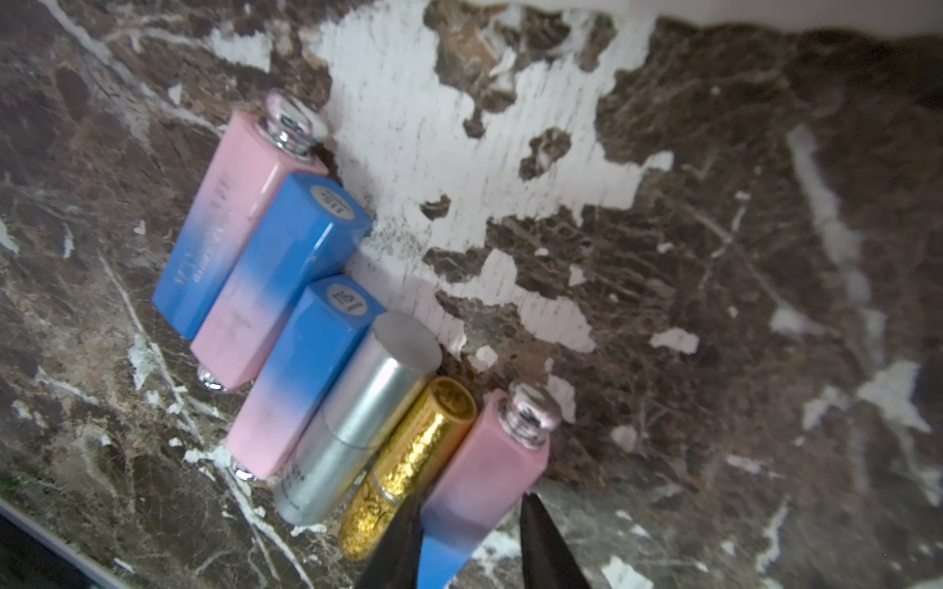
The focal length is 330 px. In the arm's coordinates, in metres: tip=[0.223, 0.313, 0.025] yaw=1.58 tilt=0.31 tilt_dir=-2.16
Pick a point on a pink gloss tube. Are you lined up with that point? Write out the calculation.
Pink gloss tube: at (499, 461)
Where the gripper would land: (470, 483)
Offset right in the image ≈ 0.008 m
Offset up in the image ≈ 0.011 m
Image right, in the arm's axes = (cos(yaw), sin(yaw)) = (cos(1.58), sin(1.58)) = (-0.009, 1.000)
Image up, in the arm's axes = (-sin(yaw), cos(yaw)) = (-1.000, -0.009)
Move = offset right × image right + offset up × image up = 0.008 × (-0.009, 1.000) + 0.011 × (-1.000, -0.009) = (-0.011, 0.008) m
Target = tip + move = (0.223, 0.313) + (-0.011, 0.008) = (0.212, 0.321) m
Distance to move = √((-0.011)² + 0.008²) = 0.014 m
Lined up (within 0.02 m)? 0.014 < 0.02, so yes
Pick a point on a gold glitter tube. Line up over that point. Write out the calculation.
Gold glitter tube: at (424, 442)
Where the gripper would land: (470, 483)
Offset right in the image ≈ -0.015 m
Offset up in the image ≈ 0.009 m
Image right, in the arm's axes = (cos(yaw), sin(yaw)) = (cos(1.58), sin(1.58)) = (-0.009, 1.000)
Image up, in the arm's axes = (-sin(yaw), cos(yaw)) = (-1.000, -0.009)
Move = offset right × image right + offset up × image up = -0.015 × (-0.009, 1.000) + 0.009 × (-1.000, -0.009) = (-0.009, -0.015) m
Target = tip + move = (0.223, 0.313) + (-0.009, -0.015) = (0.214, 0.298) m
Distance to move = √((-0.009)² + (-0.015)²) = 0.017 m
Lined up before moving (within 0.02 m)? 0.017 < 0.02, so yes
